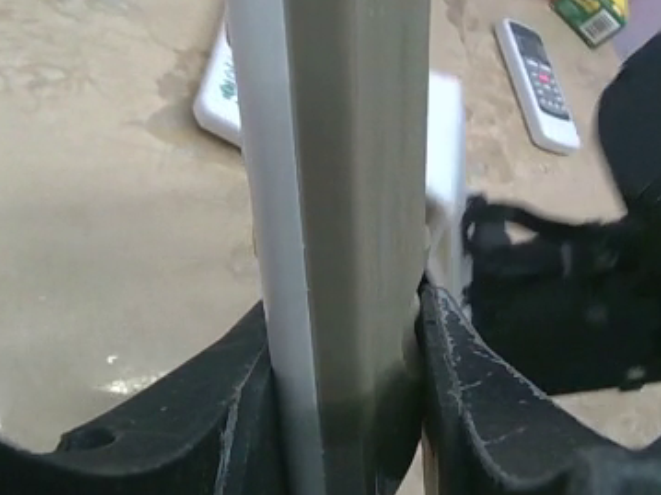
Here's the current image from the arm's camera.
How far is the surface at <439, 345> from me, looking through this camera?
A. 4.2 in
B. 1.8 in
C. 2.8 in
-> A.
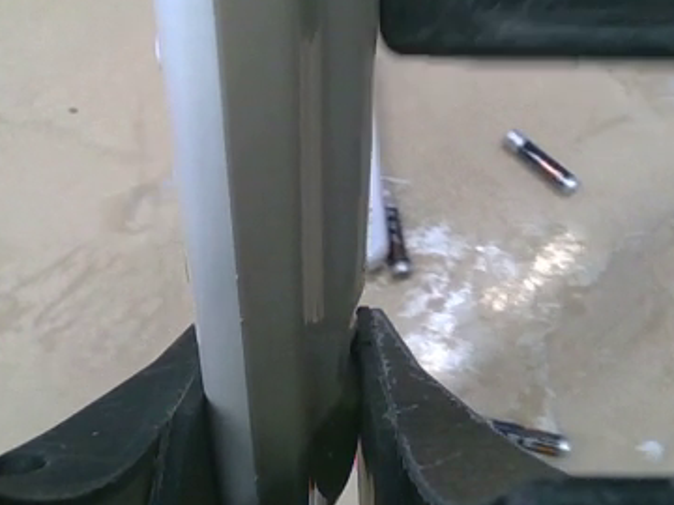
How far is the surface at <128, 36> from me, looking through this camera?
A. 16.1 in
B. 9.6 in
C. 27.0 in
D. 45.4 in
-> A.
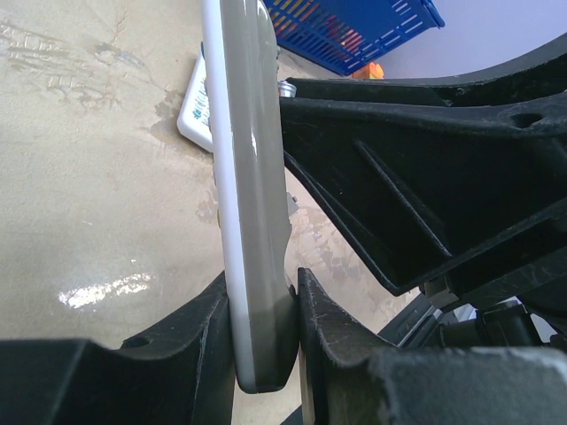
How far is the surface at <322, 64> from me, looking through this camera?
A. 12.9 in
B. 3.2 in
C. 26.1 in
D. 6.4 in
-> C.
